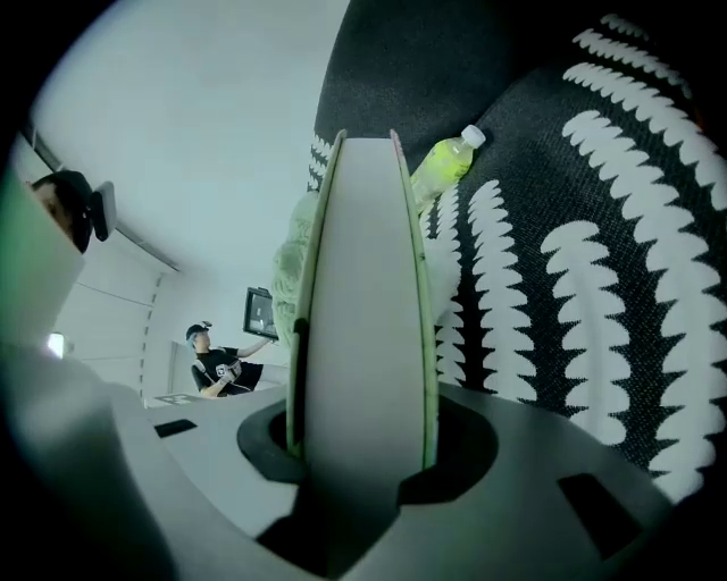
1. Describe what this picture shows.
A fisheye view from a gripper shows its jaws in front of black-and-white patterned fabric and a bottle, with a person in a black shirt beside a screen in a white room.
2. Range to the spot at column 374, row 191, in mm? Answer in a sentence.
The spot at column 374, row 191 has a depth from the camera of 82 mm.
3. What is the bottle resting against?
The bottle is against the black fabric with the white scalloped pattern.
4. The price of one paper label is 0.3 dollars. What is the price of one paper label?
0.3 dollars
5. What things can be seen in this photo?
A gripper, a bottle with a white cap, black fabric with a white pattern, a screen, and people wearing dark caps.
